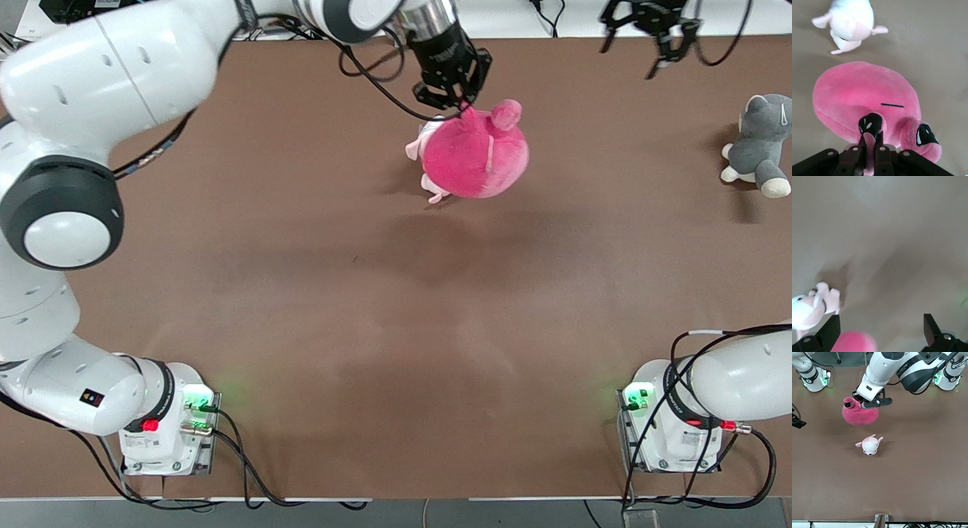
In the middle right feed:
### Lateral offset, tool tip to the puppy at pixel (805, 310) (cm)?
24.0 cm left, approximately.

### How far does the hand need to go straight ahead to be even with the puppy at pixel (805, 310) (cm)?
It's 24.4 cm.

